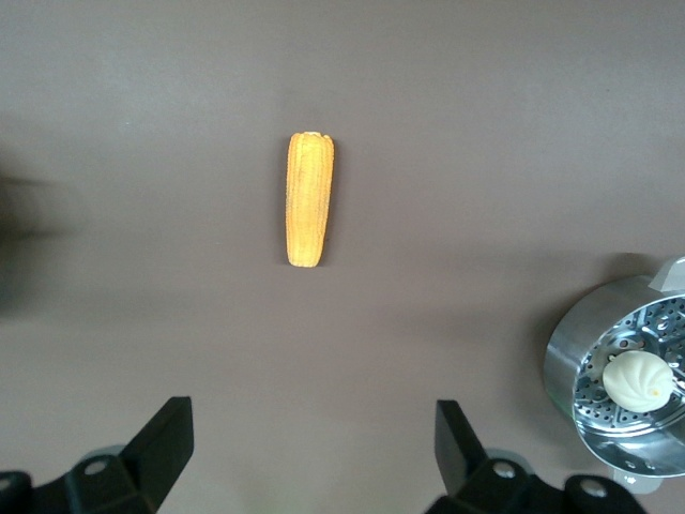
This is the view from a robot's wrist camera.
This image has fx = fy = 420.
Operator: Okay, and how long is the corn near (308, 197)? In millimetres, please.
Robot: 151mm.
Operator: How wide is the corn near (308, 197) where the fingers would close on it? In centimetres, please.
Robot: 4.9cm.
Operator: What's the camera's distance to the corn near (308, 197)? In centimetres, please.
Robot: 45.6cm.
